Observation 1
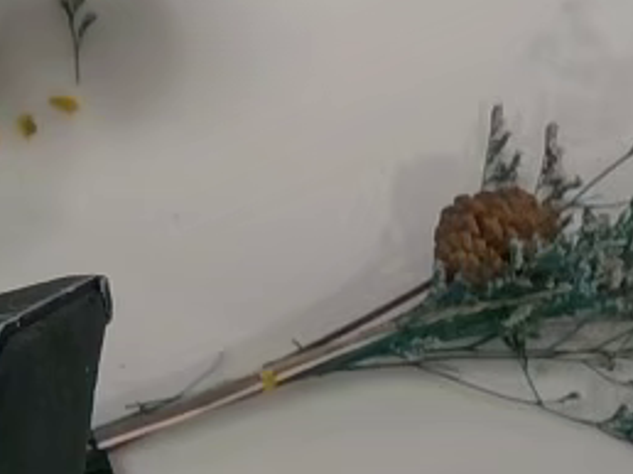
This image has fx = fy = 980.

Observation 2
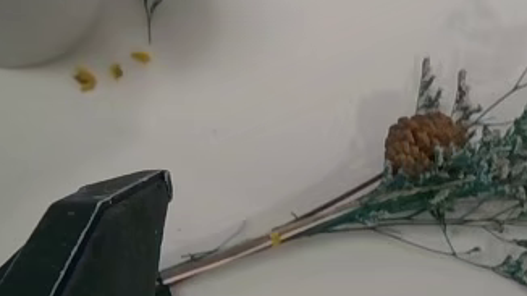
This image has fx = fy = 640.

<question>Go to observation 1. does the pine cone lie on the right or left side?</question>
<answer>Right.</answer>
